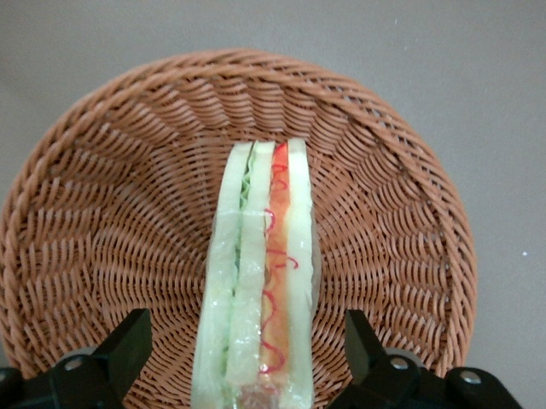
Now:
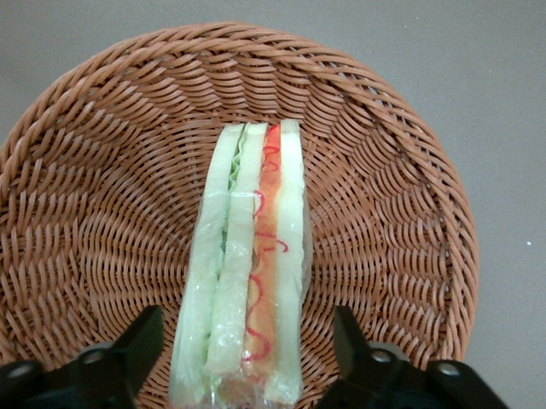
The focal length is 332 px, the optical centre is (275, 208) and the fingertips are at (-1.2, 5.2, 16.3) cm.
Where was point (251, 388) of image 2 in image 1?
[269, 399]
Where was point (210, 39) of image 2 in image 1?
[222, 65]
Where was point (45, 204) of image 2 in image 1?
[61, 220]
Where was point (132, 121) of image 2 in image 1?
[145, 139]
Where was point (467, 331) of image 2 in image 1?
[466, 340]
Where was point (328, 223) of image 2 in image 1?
[333, 236]
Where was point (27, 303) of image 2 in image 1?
[43, 315]
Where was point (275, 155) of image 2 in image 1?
[283, 173]
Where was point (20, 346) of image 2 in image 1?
[36, 357]
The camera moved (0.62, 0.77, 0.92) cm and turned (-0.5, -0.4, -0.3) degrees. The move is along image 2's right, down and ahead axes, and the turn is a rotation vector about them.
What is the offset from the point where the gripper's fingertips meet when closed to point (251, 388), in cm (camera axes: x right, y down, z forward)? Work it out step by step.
In image 1: (269, 399)
Lens distortion: small
Corrected for the turn = (269, 399) rotated by (0.5, 0.4, 0.3) degrees = (270, 395)
Parallax in x = 270 − 251 = 19 px
Pixels from centre = 270 − 275 = -5 px
Depth = (focal length × move right − pixels from centre × move ahead) / parallax = (332 × 0.62 − (-5) × 0.92) / 19 = (205.84 − (-4.6)) / 19 = 210.44 / 19 = 11.1 cm
Right of the camera = (x − centre x) × depth / focal length = (251 − 275) × 11.1 / 332 = -0.8 cm
Down from the camera = (y − centre y) × depth / focal length = (388 − 208) × 11.1 / 332 = 6.0 cm
Offset = (right, down, depth) − fingertips = (-0.8, 6.0, 11.1) − (-1.2, 5.2, 16.3) = (0.4, 0.8, -5.2) cm
Is that point where the fingertips would close? no
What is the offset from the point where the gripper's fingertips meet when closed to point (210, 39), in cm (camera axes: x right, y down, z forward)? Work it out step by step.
In image 1: (222, 65)
Lens distortion: small
Corrected for the turn = (222, 65) rotated by (0.5, 0.4, 0.3) degrees = (225, 61)
Parallax in y = 61 − 39 = 22 px
Pixels from centre = 61 − 208 = -147 px
Depth = (focal length × move down − pixels from centre × move ahead) / parallax = (332 × 0.77 − (-147) × 0.92) / 22 = (255.64 − (-135.24)) / 22 = 390.88 / 22 = 17.8 cm
Right of the camera = (x − centre x) × depth / focal length = (210 − 275) × 17.8 / 332 = -3.5 cm
Down from the camera = (y − centre y) × depth / focal length = (39 − 208) × 17.8 / 332 = -9.1 cm
Offset = (right, down, depth) − fingertips = (-3.5, -9.1, 17.8) − (-1.2, 5.2, 16.3) = (-2.3, -14.3, 1.5) cm
Is that point where the fingertips would close? no
